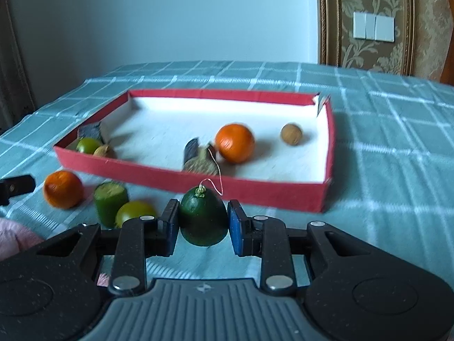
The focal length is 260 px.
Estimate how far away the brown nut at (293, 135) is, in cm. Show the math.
Actual span ≈ 2.7 cm
Edges: (281, 128), (301, 140)
Span in pixels = √((301 - 281)² + (140 - 128)²) = 23 px
Distance = focal length × actual span / span in pixels = 260 × 2.7 / 23 = 30.5 cm
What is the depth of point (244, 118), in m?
0.366
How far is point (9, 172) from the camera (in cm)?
31.5
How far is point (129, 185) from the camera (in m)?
0.268
